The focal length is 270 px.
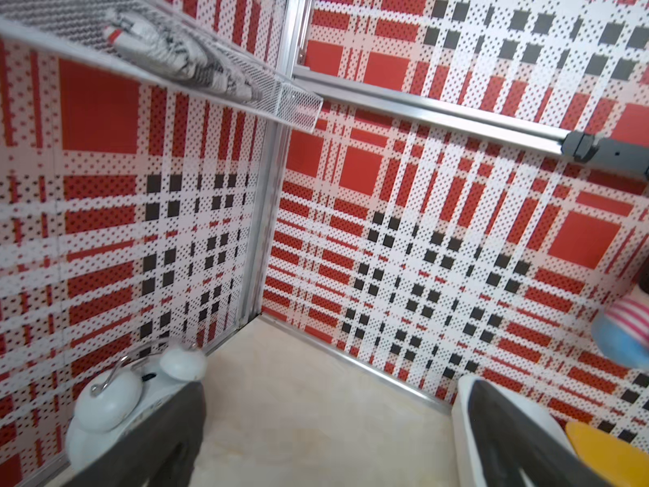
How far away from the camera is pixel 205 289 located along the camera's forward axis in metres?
0.477

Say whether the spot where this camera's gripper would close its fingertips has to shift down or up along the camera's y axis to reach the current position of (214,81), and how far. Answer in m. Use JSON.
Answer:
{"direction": "up", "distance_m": 0.173}

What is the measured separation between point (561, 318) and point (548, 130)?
28.6cm

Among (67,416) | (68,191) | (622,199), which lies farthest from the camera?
(622,199)

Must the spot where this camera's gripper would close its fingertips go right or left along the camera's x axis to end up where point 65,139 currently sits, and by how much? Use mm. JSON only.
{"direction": "left", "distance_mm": 231}

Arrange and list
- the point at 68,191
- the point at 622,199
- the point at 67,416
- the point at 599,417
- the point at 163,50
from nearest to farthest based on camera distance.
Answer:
the point at 163,50
the point at 68,191
the point at 67,416
the point at 622,199
the point at 599,417

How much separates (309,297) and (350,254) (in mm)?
136

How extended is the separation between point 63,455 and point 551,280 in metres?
0.699

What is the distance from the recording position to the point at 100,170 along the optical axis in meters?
0.281

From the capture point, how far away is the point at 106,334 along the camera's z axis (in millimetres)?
342

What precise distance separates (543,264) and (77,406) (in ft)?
2.006

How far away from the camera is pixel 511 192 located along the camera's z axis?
0.421 metres

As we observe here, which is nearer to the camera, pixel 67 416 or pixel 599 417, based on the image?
pixel 67 416

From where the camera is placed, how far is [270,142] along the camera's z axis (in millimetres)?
511

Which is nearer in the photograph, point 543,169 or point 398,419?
point 543,169

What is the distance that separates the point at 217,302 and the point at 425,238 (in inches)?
15.66

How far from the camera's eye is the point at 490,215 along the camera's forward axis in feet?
1.442

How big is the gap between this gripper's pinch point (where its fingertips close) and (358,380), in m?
0.441

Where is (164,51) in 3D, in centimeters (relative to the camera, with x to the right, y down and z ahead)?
(-10.4, -11.8, 18.1)

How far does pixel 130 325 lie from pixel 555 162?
2.074ft

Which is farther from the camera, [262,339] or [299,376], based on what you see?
[262,339]

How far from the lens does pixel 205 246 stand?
17.55 inches

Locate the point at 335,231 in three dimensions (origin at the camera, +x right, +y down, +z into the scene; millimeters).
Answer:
(24, -23, 548)

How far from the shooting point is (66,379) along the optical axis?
31.7cm

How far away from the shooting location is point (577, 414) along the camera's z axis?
18.41 inches

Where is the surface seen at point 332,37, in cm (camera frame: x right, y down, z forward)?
(1.4, -32.5, 45.5)

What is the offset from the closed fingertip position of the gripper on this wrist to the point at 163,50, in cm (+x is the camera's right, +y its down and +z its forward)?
(-10.8, -16.7, 8.4)
